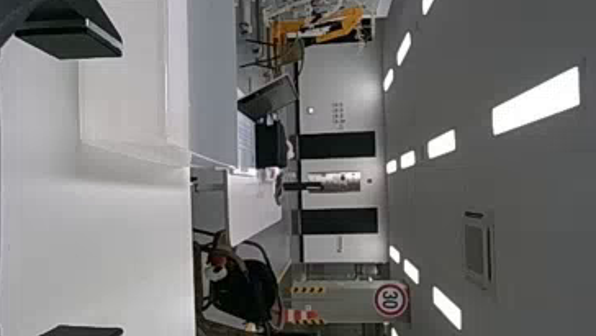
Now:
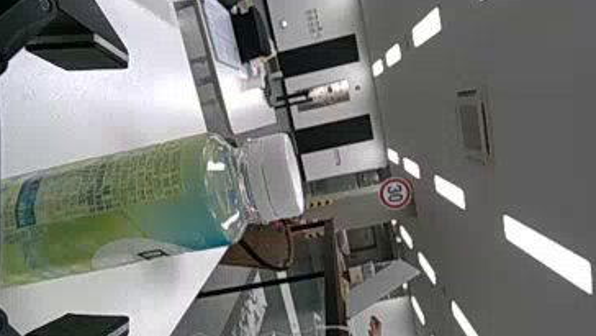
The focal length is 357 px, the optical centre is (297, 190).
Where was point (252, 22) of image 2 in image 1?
[274, 134]
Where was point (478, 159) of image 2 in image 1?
[479, 283]
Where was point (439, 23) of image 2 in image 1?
[454, 144]
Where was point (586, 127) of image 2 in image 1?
[591, 283]
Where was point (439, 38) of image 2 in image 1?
[452, 157]
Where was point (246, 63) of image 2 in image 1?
[261, 168]
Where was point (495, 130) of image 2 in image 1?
[498, 258]
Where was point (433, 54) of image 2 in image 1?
[445, 172]
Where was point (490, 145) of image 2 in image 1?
[492, 272]
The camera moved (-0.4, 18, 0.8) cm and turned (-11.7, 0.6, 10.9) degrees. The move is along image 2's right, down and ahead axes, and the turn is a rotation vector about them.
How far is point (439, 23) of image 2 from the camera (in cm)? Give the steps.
Same point in image 1: (454, 144)
Lens distortion: small
With the camera's turn undone = (454, 144) rotated by (11.7, -0.6, -10.9) degrees = (439, 37)
Disparity in y = 37 - 23 = 14 px
Pixels from centre = 37 - 190 = -153 px
Depth = (focal length × move down - pixels from centre × move ahead) / disparity = (357 × 18 - (-153) × 0.8) / 14 = (6426 - (-122.4)) / 14 = 6548.4 / 14 = 467.7 cm
